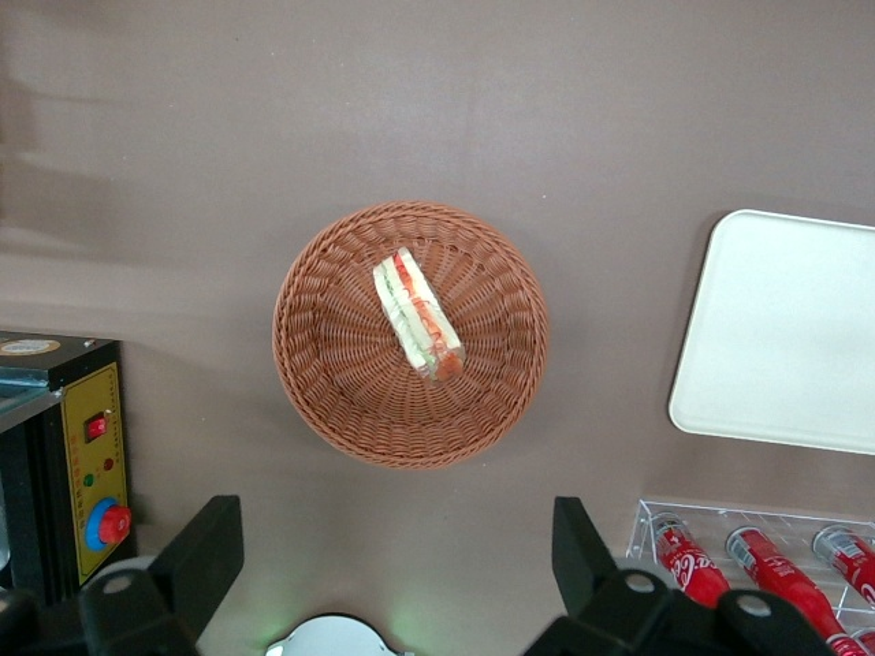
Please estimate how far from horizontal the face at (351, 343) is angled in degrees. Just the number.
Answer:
2
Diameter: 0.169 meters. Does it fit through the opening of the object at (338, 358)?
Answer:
yep
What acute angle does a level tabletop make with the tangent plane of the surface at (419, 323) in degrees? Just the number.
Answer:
53
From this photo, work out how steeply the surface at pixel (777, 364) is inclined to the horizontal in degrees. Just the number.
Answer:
1
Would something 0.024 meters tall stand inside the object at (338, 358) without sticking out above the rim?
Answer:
yep
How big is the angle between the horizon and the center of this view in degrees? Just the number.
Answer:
77
